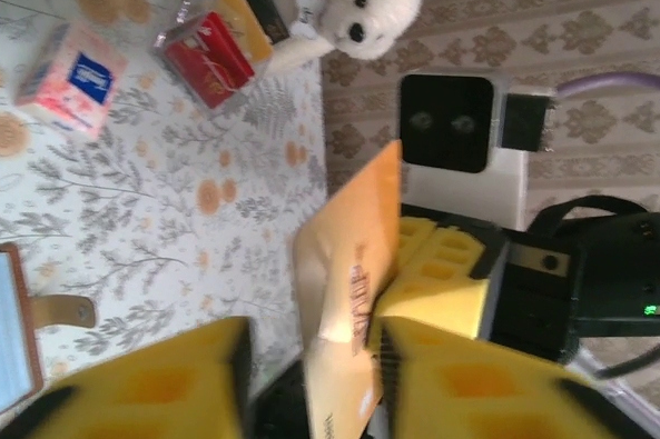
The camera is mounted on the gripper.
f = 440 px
From the wrist camera, does the pink Tempo tissue pack located at (67, 92) show up left or right of the gripper?
left

Looking down the gripper's axis, how far ahead of the tips is the pink Tempo tissue pack located at (67, 92)? (in inches)
8.7

